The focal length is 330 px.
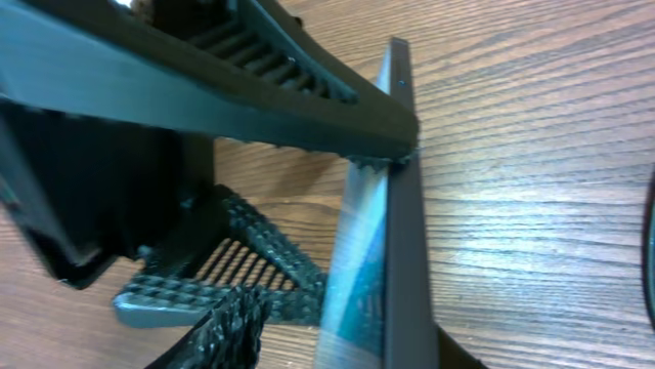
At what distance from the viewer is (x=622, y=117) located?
7.65 inches

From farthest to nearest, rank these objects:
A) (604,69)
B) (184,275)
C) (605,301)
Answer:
(604,69) > (605,301) > (184,275)

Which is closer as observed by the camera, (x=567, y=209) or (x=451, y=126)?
(x=567, y=209)

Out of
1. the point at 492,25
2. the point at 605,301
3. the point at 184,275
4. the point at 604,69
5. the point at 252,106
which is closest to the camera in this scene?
the point at 252,106

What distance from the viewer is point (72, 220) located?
0.091 m

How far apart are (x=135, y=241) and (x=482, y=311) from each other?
0.182 m

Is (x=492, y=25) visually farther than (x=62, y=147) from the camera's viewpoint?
Yes

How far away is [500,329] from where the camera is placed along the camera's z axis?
0.602 ft

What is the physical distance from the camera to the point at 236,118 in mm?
62

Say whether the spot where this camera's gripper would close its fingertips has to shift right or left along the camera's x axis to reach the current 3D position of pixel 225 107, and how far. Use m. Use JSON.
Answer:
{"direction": "left", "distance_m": 0.018}

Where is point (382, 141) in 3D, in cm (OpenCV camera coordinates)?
(1.2, -0.9, 7.0)

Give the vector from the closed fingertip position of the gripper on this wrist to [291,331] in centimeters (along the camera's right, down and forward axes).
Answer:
(-2.3, 6.9, 13.6)

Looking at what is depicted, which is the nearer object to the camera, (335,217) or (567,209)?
(567,209)

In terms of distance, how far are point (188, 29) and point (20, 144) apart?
0.143 feet

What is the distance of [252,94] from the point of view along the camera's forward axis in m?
0.061

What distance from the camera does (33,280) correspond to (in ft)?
1.200

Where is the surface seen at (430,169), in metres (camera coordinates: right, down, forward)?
(0.073, -0.009, 0.230)

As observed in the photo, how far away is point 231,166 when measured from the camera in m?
0.305

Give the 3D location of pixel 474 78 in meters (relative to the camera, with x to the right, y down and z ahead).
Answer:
(0.109, -0.076, 0.240)

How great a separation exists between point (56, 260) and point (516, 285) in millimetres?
215

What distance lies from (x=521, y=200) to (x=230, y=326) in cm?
19.4

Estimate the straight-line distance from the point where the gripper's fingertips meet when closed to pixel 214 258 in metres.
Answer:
0.062

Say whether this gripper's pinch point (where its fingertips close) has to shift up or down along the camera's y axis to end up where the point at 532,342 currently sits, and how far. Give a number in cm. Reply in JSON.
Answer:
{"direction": "down", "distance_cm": 5.1}

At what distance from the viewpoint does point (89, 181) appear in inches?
3.58

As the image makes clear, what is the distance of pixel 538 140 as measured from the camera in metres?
0.208

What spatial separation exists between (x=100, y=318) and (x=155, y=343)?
77 mm

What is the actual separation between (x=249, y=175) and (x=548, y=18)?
0.258m
